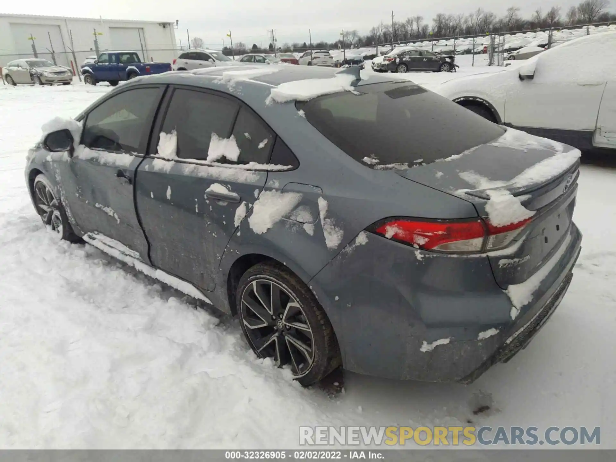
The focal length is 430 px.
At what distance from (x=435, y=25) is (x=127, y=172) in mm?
77300

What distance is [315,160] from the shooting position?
2143 millimetres

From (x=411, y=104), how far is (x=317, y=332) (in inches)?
59.1

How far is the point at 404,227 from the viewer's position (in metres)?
1.83

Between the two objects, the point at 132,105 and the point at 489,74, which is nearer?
the point at 132,105

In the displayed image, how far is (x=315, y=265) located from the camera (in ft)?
6.88

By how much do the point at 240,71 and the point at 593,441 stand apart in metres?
2.92

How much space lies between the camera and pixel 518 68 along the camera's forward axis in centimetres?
597

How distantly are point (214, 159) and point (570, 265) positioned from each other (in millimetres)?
2116

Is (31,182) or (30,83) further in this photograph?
(30,83)

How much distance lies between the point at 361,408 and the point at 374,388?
0.60ft

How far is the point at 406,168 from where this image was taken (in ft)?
6.63

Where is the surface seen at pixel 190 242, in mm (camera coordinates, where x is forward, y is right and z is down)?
(2766, -757, 73)

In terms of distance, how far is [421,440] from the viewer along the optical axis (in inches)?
85.6

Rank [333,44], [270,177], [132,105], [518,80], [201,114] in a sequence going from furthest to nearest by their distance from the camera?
1. [333,44]
2. [518,80]
3. [132,105]
4. [201,114]
5. [270,177]

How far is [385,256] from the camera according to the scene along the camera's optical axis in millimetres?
1876

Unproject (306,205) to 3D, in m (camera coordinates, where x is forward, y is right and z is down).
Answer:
(2.11, -0.01, -0.13)

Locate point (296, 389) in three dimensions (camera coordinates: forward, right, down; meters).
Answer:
(2.46, -0.06, 0.91)

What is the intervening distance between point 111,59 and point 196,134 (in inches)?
911

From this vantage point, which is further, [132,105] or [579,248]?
[132,105]

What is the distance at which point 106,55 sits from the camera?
22406 millimetres

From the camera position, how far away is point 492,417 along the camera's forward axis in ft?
7.43

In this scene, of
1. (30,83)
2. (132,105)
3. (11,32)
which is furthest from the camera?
(11,32)
